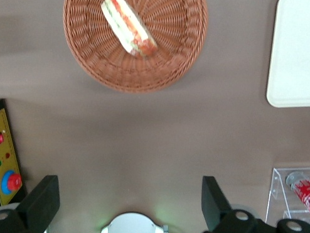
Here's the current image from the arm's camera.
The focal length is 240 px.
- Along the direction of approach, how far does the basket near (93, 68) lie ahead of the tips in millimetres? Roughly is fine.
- 389mm
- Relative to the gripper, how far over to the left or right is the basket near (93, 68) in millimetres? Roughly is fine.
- 110mm to the left
